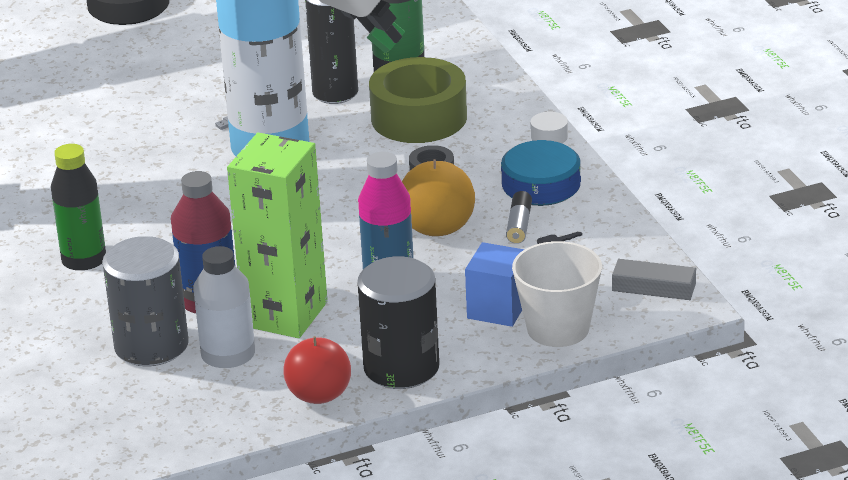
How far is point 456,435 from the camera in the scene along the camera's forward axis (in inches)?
135.16

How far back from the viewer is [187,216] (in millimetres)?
2549

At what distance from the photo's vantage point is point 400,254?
258.6 centimetres

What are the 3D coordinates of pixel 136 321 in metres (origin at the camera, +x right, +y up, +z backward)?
(-0.279, -0.079, -2.499)

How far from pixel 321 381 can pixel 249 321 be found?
0.12 meters

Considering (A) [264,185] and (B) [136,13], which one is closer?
(A) [264,185]

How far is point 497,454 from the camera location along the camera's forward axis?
11.140ft

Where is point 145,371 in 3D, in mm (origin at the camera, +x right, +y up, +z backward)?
(-273, -129, -2527)

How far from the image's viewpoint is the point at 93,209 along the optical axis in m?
2.65

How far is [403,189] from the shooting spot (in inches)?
100.93

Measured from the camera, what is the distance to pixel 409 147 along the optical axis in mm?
2855

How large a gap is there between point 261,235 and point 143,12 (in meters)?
0.69

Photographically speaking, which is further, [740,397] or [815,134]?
[815,134]

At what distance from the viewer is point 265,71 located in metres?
2.77

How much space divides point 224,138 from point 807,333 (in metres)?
1.06

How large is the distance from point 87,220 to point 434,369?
0.42m

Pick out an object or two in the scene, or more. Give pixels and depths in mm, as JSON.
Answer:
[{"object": "battery", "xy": [519, 217], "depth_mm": 2689}, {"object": "can", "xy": [398, 322], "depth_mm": 2436}]

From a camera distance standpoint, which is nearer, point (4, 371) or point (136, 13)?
point (4, 371)
